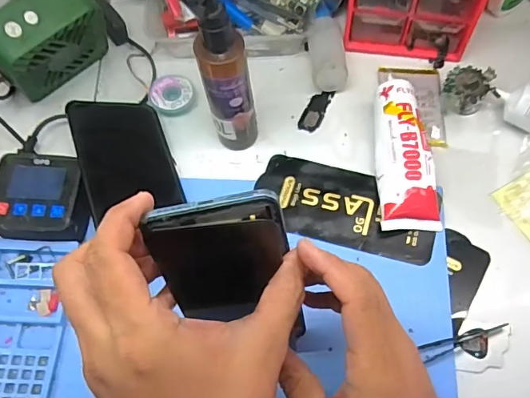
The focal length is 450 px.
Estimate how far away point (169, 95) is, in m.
0.446
